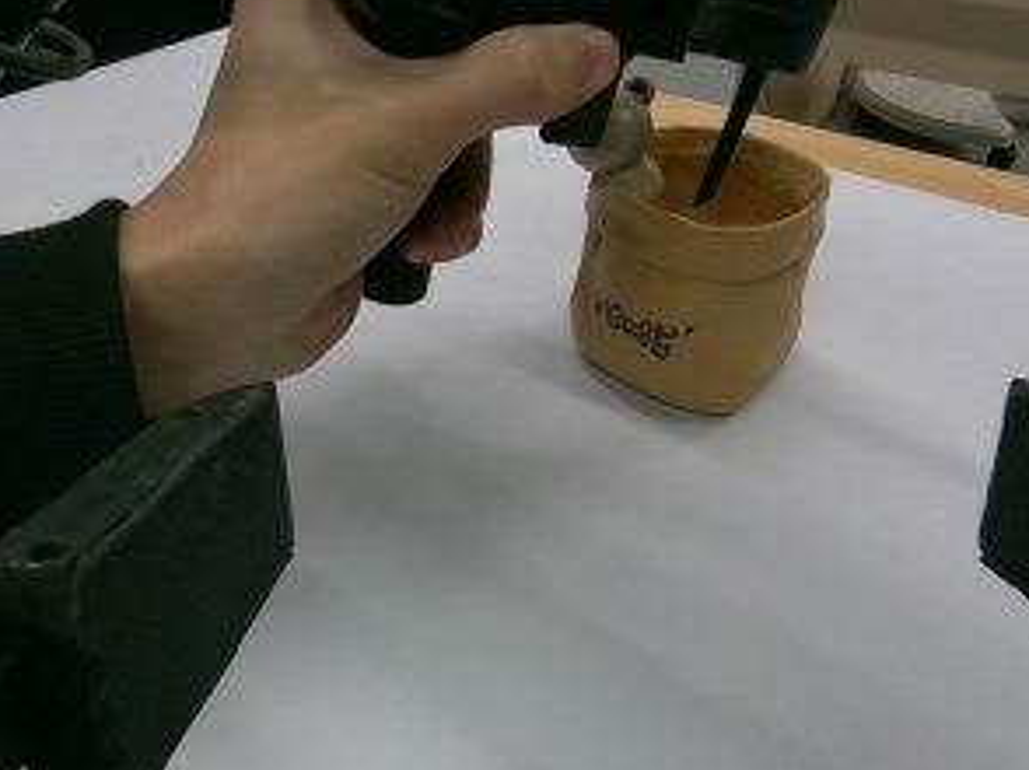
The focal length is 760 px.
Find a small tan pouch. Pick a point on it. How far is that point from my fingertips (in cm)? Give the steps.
Where the fingertips would meet: at (625, 407), depth ≈ 11.2 cm
Small tan pouch: at (701, 274), depth ≈ 23.3 cm
Forward = object depth - fingertip depth = 23.3 - 11.2 = 12.1 cm
Right of the fingertips ≈ 3.3 cm
Down from the fingertips ≈ -3.4 cm
Total distance = √(forward² + right² + down²) = √(12.1² + 3.3² + (-3.4)²) = 13.0 cm
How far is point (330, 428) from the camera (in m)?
0.269
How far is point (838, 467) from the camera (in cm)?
25.0
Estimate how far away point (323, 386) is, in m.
0.286
